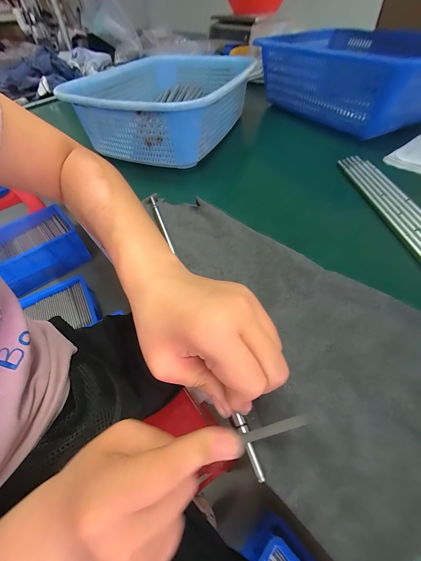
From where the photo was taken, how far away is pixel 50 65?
60.4 cm

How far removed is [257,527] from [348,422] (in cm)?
67.1

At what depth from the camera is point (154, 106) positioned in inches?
10.42

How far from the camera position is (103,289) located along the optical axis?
1110mm

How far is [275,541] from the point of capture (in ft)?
1.496

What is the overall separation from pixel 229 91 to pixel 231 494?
904mm

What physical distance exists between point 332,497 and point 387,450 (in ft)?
0.146

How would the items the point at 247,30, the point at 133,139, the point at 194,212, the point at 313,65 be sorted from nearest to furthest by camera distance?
the point at 194,212, the point at 133,139, the point at 313,65, the point at 247,30

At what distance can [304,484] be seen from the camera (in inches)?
4.66

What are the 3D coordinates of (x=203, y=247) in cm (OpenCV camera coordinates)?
(-0.8, -3.5, 23.9)

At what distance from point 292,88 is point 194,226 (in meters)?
0.397

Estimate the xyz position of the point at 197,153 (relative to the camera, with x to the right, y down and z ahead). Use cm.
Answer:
(-1.9, -19.0, 33.6)

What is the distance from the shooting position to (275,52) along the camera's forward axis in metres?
0.411

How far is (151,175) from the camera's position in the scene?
368 millimetres

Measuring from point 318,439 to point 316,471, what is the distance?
0.051ft

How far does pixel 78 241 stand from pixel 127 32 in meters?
0.789

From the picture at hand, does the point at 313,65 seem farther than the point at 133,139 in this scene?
Yes

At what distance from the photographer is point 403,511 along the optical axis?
11.2 centimetres

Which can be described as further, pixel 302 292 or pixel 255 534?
pixel 255 534

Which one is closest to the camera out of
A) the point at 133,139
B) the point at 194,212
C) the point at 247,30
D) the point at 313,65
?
the point at 194,212

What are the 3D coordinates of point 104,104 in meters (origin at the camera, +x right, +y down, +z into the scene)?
(-0.133, -0.222, 0.284)

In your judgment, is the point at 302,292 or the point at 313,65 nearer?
the point at 302,292

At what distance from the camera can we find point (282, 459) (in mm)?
127
